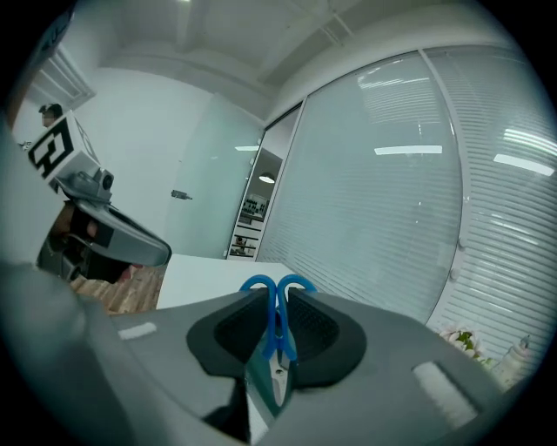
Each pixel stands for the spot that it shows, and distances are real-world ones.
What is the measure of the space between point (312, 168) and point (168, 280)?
957 mm

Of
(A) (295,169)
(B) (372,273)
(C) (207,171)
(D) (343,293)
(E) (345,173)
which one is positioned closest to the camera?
(B) (372,273)

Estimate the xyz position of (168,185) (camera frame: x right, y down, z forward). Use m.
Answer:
(-1.272, -0.410, 1.227)

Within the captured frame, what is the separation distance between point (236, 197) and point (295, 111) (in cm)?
142.1

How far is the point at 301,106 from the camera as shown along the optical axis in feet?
3.690

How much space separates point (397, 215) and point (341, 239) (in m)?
0.264

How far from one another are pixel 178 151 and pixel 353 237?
6.107 ft

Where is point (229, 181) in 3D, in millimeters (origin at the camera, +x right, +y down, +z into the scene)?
(-701, -564, 1750)

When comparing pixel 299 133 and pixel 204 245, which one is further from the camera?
pixel 204 245

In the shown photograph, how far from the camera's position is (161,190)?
1185mm

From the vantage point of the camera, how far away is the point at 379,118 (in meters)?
0.496

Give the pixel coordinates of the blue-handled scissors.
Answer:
(277, 307)

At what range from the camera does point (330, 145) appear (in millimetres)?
757

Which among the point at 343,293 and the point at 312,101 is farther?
the point at 312,101

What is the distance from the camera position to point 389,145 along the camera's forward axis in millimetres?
453

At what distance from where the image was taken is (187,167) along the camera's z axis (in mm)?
1322

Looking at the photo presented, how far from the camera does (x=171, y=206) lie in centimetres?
130.2

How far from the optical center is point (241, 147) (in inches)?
68.46
